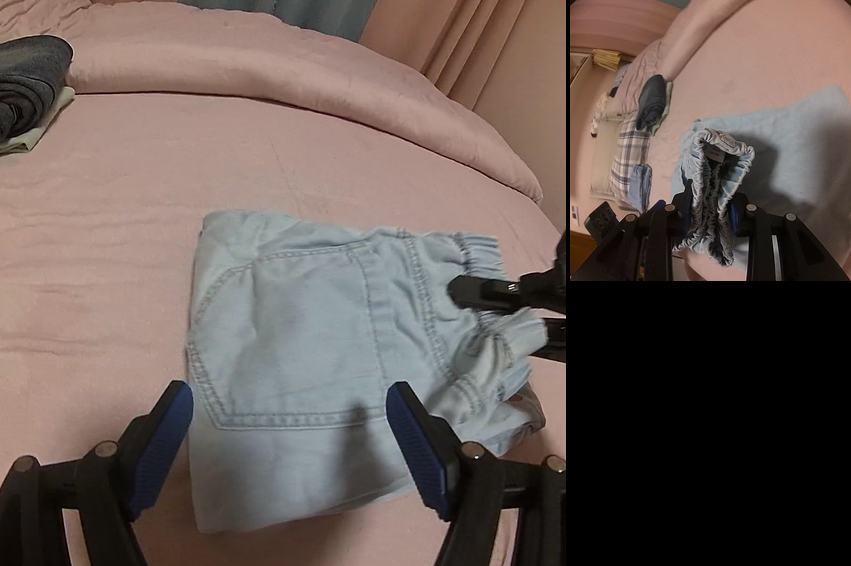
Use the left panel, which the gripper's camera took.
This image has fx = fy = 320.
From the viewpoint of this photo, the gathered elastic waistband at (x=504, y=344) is 0.144 m away.
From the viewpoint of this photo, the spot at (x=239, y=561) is 0.116 m away.
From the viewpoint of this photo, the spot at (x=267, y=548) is 0.124 m away.
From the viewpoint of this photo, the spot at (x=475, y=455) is 0.062 m away.
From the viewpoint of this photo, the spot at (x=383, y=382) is 0.153 m away.
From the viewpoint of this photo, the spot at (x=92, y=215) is 0.216 m away.
